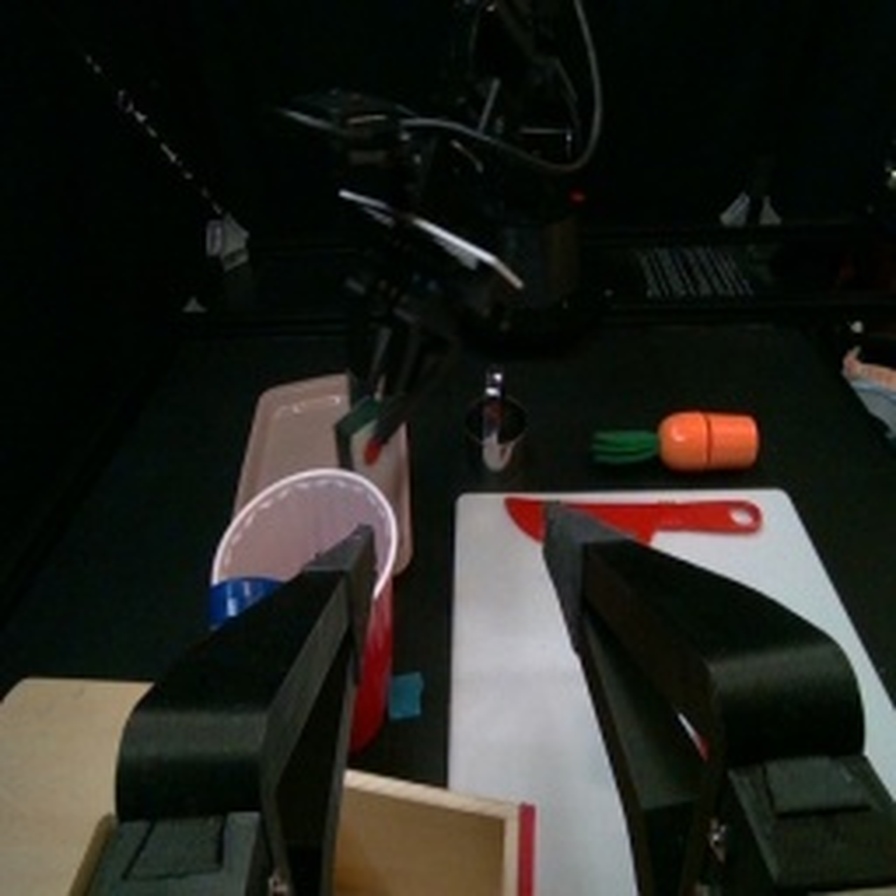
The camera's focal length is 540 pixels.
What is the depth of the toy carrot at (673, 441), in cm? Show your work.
Physical size ≈ 11.1 cm
Edges: (593, 441), (757, 441)
Size in pixels = 757 - 593 = 164 px
Distance = focal length * physical size / size in pixels = 540 * 11.1 / 164 = 36.5 cm
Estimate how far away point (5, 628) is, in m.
0.357
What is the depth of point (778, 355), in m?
0.484
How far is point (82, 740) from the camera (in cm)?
20.4
